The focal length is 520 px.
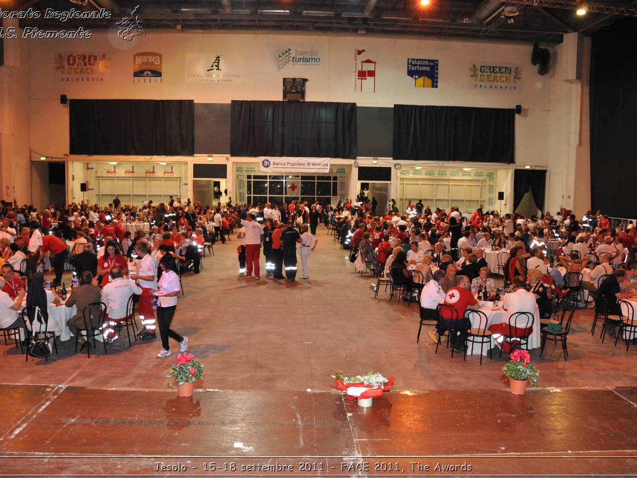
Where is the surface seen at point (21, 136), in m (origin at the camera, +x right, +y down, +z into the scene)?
(-14.21, -4.91, 24.83)

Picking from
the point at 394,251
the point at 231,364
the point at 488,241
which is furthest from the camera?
the point at 488,241

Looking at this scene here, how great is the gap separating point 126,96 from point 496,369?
23.8 meters

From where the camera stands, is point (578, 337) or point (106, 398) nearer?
point (106, 398)

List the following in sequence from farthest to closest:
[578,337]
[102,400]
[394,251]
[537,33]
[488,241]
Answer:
[537,33] → [488,241] → [394,251] → [578,337] → [102,400]

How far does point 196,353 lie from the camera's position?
710cm

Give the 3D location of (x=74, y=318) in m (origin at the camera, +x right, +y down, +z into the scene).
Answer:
(-3.24, 1.06, 6.89)

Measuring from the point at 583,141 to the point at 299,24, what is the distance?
14.7 metres

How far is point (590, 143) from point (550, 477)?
24.0 m

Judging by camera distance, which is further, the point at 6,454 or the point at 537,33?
the point at 537,33

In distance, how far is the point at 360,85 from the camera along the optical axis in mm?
25897

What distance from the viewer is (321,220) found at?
2807cm

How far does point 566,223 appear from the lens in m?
20.4

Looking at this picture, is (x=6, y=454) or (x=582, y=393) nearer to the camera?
(x=6, y=454)

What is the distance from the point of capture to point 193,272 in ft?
43.9

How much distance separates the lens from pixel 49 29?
25.6 meters

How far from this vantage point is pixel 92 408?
532 centimetres

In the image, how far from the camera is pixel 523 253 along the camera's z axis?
10.3 metres

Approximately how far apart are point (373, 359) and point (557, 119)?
23.5m

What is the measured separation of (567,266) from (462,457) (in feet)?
23.8

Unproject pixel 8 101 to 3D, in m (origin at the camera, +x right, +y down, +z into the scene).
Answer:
(-14.07, -6.22, 23.50)

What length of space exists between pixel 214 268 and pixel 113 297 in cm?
689

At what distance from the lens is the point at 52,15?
23475mm
